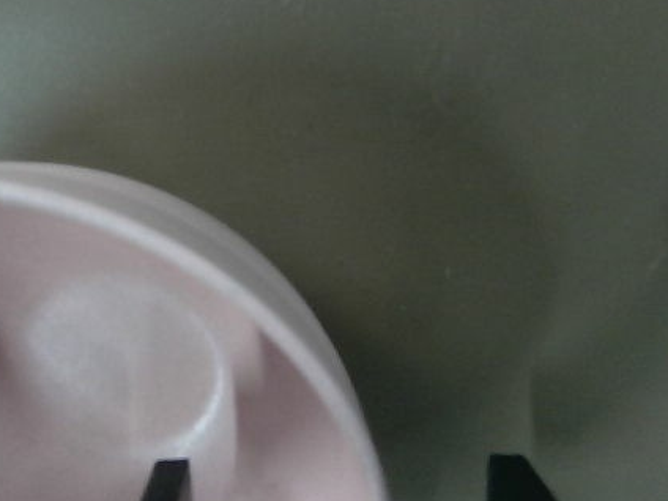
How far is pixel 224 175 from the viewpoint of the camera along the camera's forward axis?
145 millimetres

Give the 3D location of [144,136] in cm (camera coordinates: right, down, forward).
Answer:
(-3.8, -2.3, 14.3)

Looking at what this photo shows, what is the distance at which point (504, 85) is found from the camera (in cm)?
13.7

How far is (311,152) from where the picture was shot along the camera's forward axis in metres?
0.143

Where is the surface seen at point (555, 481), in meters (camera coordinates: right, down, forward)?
(0.050, 0.052, 0.171)

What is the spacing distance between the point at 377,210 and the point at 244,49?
4.1 cm

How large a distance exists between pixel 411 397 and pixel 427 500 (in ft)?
0.093

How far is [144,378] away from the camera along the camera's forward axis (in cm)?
16.2

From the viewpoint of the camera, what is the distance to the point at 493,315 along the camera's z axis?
0.155 m

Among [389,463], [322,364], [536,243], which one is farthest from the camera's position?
[389,463]

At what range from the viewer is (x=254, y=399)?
0.160 meters

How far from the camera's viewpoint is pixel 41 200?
0.429ft

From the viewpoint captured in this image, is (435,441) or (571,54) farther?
(435,441)

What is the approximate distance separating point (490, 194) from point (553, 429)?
0.187 feet

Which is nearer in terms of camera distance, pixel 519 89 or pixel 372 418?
pixel 519 89

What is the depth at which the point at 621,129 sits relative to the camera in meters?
0.140

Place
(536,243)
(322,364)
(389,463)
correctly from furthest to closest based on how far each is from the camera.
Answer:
(389,463) → (536,243) → (322,364)

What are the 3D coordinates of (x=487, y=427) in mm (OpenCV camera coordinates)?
(34, 39, 166)

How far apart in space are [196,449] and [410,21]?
0.104 m

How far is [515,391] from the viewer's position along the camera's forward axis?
16.2cm

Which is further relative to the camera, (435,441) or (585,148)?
(435,441)
